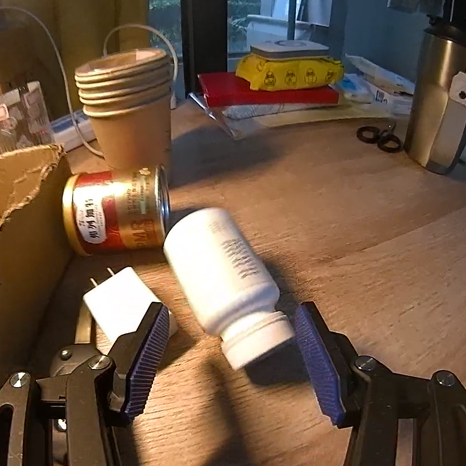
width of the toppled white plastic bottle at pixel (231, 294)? roughly 0.039 meters
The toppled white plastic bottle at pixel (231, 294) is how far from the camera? roughly 0.118 meters
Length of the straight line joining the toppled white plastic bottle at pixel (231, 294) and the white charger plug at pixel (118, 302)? roughly 0.064 meters
